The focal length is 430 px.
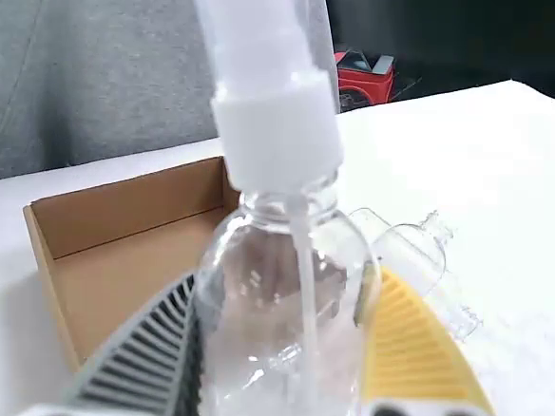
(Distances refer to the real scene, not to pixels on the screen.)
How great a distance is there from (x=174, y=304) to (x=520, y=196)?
37.5cm

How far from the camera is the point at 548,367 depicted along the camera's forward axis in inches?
9.94

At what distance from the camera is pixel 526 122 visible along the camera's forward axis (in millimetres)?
515

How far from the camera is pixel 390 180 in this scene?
42.6 cm

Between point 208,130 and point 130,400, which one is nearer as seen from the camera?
point 130,400

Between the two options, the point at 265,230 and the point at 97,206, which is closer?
the point at 265,230

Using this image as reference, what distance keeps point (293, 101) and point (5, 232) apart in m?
0.414

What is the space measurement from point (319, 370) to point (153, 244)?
11.80 inches

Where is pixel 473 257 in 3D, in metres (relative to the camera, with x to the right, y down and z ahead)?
(0.150, 0.038, 0.331)

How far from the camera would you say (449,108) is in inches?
22.55

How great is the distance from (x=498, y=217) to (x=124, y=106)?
0.390 meters

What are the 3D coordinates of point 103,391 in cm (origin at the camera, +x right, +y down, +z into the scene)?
(-3.4, 3.6, 8.3)

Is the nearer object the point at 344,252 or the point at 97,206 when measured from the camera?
the point at 344,252

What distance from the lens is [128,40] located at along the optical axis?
44.3 cm

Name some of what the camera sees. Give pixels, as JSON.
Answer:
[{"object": "clear bottle", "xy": [279, 338]}]

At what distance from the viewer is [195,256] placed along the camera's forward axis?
0.365 meters

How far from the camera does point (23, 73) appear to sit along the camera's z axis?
1.363 feet

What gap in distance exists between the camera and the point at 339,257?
0.099m
